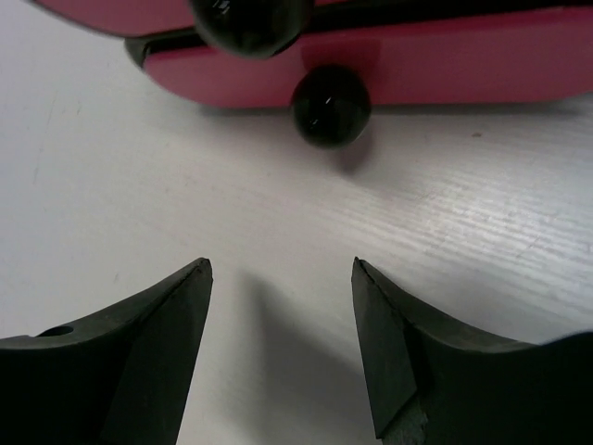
the black knob located at [330, 99] camera depth = 12.4 cm
estimated width of the black knob located at [330, 99] = 2.8 cm
